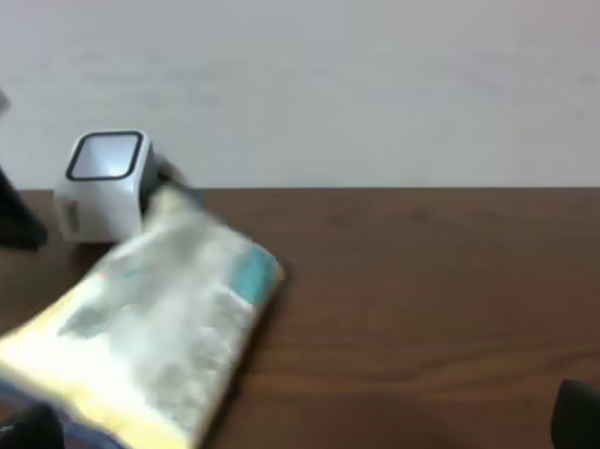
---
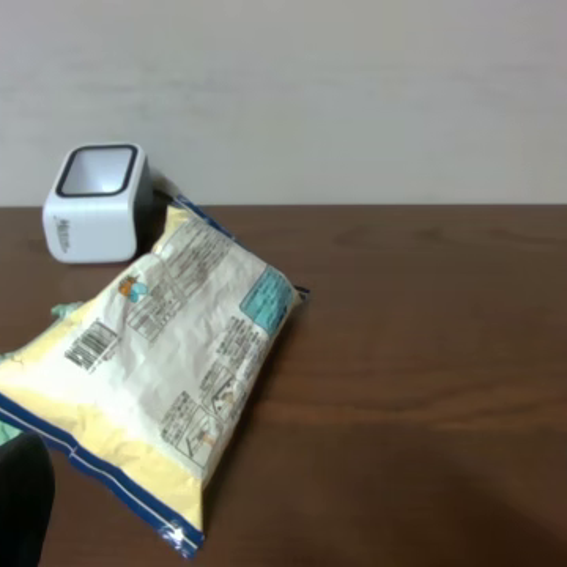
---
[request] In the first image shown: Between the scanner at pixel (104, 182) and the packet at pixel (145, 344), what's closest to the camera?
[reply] The packet is closer to the camera.
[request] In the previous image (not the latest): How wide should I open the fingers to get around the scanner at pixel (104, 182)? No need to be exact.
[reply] Best guess: 4 in.
